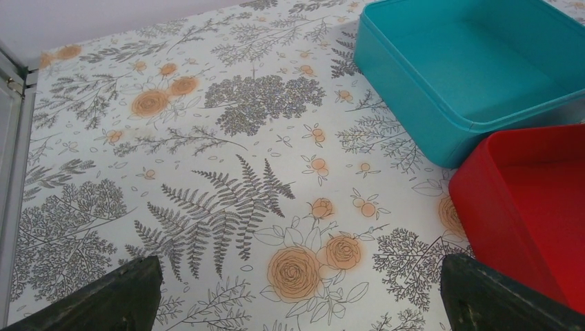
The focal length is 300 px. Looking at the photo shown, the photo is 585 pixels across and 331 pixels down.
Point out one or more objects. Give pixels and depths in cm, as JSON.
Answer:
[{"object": "teal box", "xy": [468, 63], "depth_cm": 34.2}, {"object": "red tray", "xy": [531, 207], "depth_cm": 24.3}]

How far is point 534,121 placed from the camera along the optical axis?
243 millimetres

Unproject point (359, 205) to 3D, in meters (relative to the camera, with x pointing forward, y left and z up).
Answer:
(0.252, -0.055, -0.035)

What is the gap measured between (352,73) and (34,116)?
1.151 feet

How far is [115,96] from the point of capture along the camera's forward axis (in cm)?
33.2

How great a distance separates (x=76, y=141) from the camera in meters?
0.30

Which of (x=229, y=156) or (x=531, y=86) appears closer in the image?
(x=229, y=156)

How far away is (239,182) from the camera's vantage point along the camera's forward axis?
0.27 meters

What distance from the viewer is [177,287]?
0.722 feet

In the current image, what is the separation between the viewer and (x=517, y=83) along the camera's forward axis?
0.32m

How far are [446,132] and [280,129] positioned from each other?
150 millimetres

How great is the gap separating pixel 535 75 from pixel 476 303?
1.191 feet

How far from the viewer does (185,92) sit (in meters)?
0.33

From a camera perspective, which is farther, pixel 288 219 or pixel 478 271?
pixel 288 219

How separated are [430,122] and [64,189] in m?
0.33

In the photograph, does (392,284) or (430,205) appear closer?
(392,284)

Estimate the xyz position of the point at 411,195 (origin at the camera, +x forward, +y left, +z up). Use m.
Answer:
(0.256, -0.101, -0.027)

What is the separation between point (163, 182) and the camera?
270 mm
